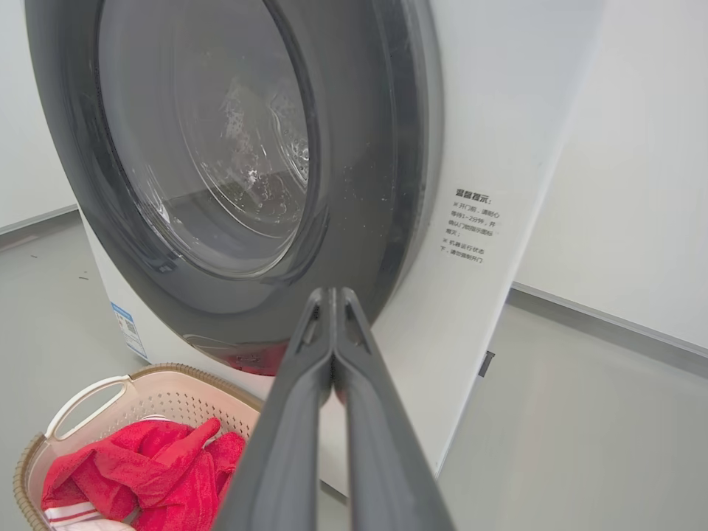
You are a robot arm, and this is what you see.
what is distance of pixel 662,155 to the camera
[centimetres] ~70.1 cm
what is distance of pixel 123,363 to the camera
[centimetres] ~67.2 cm
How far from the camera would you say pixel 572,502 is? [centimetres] ~50.8 cm
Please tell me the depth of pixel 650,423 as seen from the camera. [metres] ~0.638 m
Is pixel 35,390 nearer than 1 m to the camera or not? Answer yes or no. yes
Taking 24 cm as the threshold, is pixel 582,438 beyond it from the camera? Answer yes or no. yes
